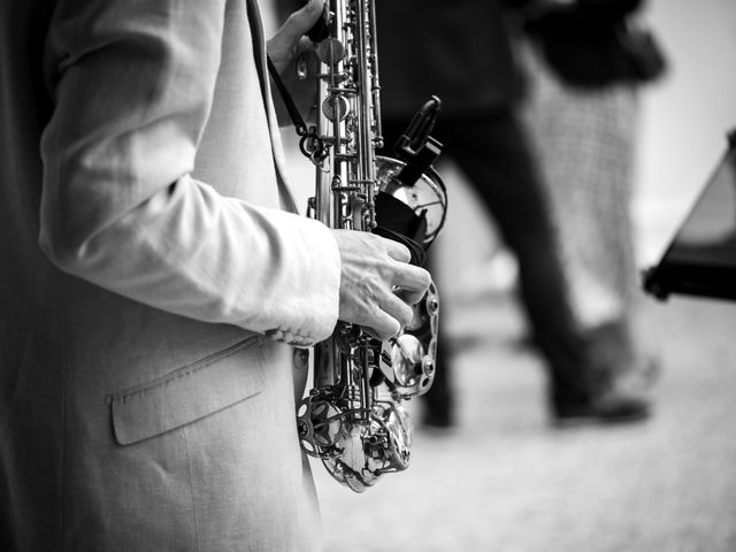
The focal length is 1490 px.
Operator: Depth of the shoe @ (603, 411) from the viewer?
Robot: 362.1 centimeters
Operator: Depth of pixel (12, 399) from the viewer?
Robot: 177.8 centimeters
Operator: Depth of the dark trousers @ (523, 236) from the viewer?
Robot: 363.4 centimeters
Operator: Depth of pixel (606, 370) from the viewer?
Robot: 367.7 centimeters
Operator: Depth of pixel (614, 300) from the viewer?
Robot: 406.9 centimeters
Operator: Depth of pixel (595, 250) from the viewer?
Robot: 412.9 centimeters
